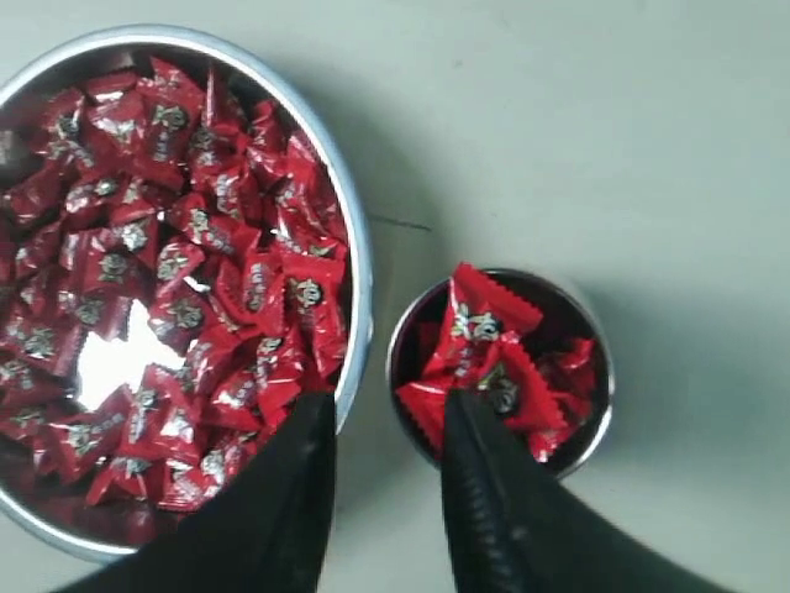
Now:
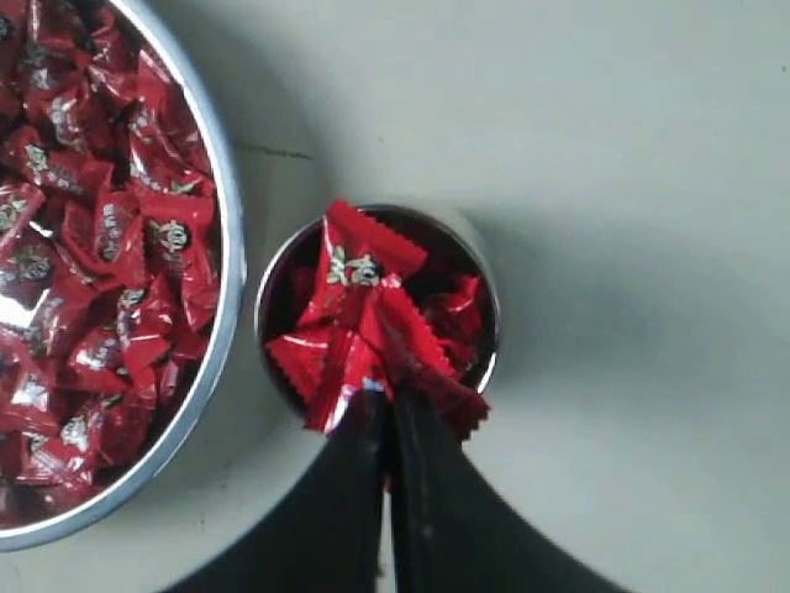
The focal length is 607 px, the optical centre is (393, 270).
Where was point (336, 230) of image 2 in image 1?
[460, 289]
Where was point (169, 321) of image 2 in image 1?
[300, 369]
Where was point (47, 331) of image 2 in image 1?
[196, 371]
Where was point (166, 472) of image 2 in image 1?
hidden
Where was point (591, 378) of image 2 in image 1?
[701, 450]
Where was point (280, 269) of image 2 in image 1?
[410, 324]
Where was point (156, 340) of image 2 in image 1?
[289, 384]
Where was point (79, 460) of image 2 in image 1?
[216, 489]
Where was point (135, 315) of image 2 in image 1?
[272, 361]
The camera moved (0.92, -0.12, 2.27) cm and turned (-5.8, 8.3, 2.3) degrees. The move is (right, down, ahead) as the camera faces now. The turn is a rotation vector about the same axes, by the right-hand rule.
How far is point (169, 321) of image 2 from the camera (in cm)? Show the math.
In image 1: (300, 369)
Lens distortion: small
Corrected for the turn = (300, 369) rotated by (5.8, -8.3, -2.3) degrees = (212, 314)
Disparity in x = 212 - 169 = 43 px
Pixels from centre = 212 - 393 = -181 px
Depth = (focal length · move right - pixels from centre · move ahead) / disparity = (607 · 0.92 - (-181) · 2.27) / 43 = (558.44 - (-410.87)) / 43 = 969.31 / 43 = 22.5 cm
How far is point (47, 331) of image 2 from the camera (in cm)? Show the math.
In image 1: (196, 371)
Lens distortion: small
Corrected for the turn = (196, 371) rotated by (5.8, -8.3, -2.3) degrees = (100, 323)
Disparity in x = 100 - 47 = 53 px
Pixels from centre = 100 - 393 = -293 px
Depth = (focal length · move right - pixels from centre · move ahead) / disparity = (607 · 0.92 - (-293) · 2.27) / 53 = (558.44 - (-665.11)) / 53 = 1223.55 / 53 = 23.1 cm
